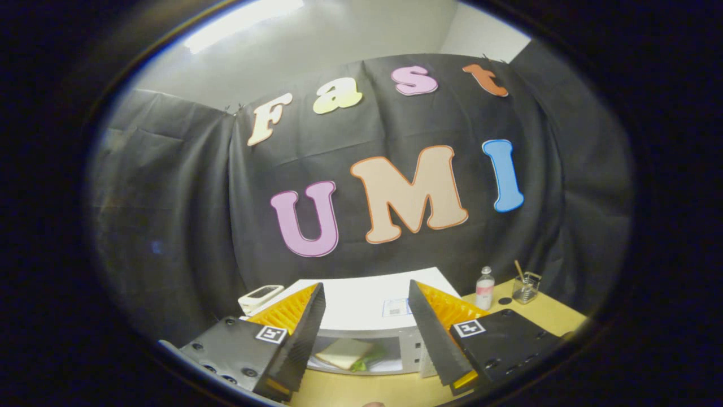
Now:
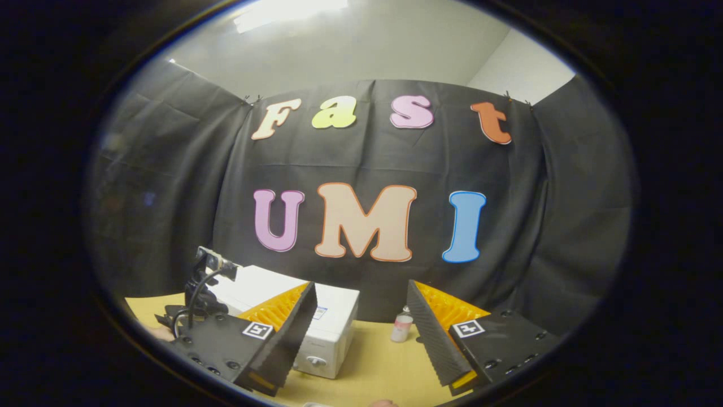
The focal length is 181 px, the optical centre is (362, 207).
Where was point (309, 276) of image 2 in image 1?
[365, 271]
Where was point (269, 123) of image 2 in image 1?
[263, 124]
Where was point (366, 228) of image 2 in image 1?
[416, 197]
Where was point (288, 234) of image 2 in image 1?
[327, 232]
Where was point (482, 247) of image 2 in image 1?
[524, 191]
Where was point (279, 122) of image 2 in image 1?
[274, 120]
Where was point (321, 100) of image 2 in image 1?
[315, 88]
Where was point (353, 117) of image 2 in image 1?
[359, 94]
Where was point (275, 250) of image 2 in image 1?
[317, 255]
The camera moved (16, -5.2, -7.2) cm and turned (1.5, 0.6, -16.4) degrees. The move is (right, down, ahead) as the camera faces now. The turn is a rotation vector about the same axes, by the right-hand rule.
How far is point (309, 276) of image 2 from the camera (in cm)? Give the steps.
Same point in image 1: (365, 271)
Lens distortion: too large to triangulate
Depth ≈ 67.8 cm
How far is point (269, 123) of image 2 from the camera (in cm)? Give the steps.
Same point in image 1: (263, 124)
Lens distortion: too large to triangulate
Depth ≈ 80.6 cm
